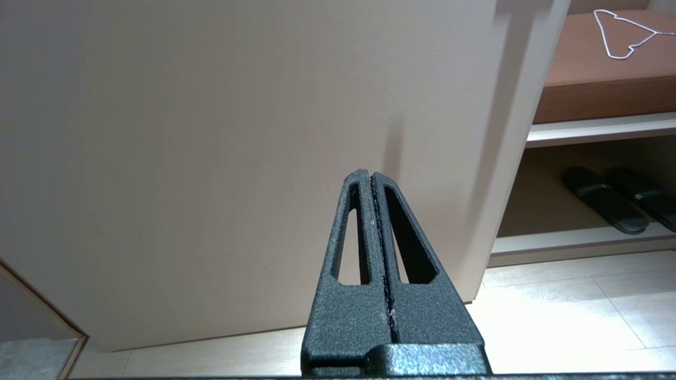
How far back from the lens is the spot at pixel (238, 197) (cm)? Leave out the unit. 58.3
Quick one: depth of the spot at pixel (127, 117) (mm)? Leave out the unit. 472
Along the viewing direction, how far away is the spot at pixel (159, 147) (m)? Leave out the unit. 0.506
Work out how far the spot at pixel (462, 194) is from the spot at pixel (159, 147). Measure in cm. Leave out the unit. 52.2
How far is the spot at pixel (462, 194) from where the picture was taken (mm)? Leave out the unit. 641
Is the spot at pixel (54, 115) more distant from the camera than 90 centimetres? No
